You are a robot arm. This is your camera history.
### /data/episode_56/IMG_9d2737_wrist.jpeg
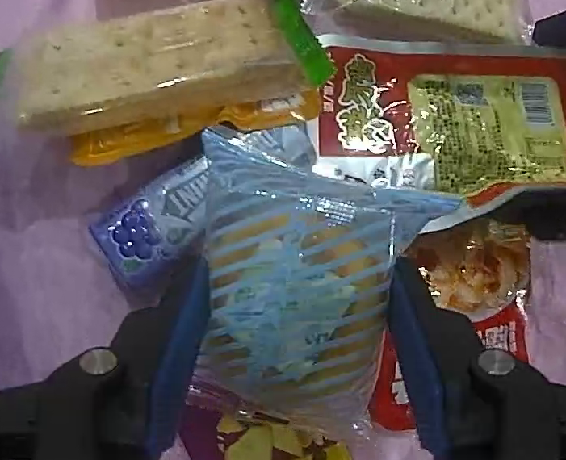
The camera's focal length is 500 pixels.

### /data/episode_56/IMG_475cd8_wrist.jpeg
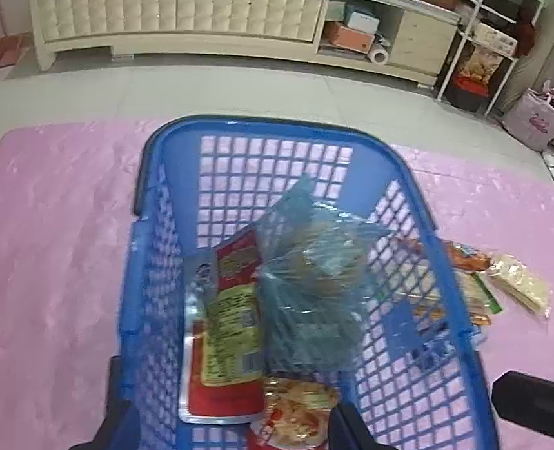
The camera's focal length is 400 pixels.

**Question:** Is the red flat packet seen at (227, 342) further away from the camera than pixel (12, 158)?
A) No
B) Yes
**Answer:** A) No

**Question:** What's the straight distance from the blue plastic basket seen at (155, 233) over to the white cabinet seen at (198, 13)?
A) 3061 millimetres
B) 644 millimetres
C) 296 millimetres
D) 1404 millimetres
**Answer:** D) 1404 millimetres

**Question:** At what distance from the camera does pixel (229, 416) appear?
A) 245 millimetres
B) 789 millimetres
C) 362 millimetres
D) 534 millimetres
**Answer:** A) 245 millimetres

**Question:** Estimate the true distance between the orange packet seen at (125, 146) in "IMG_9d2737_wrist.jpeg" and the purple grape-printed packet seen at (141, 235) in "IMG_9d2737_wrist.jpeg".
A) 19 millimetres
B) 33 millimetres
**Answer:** B) 33 millimetres

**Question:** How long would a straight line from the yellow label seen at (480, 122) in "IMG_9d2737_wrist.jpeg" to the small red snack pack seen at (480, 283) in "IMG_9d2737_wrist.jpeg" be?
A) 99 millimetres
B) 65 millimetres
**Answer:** B) 65 millimetres

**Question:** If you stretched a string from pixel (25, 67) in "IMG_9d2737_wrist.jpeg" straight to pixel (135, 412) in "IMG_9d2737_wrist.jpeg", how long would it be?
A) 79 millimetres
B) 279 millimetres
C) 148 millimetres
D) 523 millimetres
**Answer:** C) 148 millimetres

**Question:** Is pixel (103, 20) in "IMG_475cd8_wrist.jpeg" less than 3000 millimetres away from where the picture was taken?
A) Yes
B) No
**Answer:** A) Yes

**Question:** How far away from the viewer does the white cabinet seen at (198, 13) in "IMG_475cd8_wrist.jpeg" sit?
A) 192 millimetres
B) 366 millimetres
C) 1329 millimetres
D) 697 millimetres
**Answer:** C) 1329 millimetres

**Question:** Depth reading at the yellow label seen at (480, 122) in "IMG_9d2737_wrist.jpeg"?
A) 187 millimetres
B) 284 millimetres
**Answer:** A) 187 millimetres

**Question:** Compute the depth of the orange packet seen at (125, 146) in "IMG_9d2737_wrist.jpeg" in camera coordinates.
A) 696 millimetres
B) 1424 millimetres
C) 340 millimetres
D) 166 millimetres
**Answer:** D) 166 millimetres

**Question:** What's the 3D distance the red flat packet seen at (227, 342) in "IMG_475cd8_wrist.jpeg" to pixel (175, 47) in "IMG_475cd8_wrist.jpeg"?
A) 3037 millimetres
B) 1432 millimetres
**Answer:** B) 1432 millimetres

